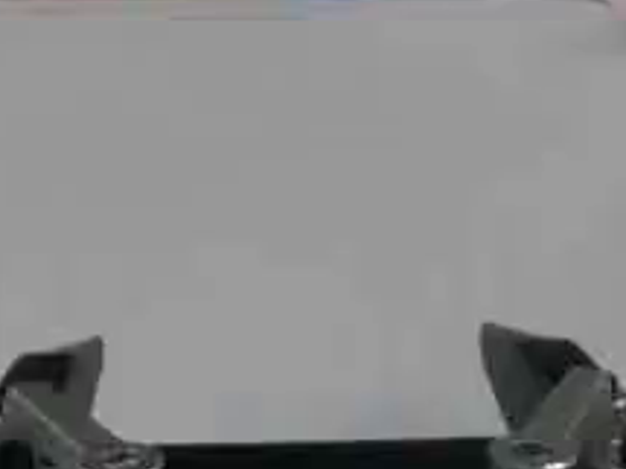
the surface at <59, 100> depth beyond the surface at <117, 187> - 7.2 centimeters
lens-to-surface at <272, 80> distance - 56.2 centimeters
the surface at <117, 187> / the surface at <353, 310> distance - 13.9 centimeters
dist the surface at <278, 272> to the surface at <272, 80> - 18.4 centimeters
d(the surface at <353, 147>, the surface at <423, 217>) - 6.8 centimeters
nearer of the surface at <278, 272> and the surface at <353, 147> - The surface at <278, 272>
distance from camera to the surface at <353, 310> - 39.4 centimeters
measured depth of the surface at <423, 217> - 45.1 centimeters
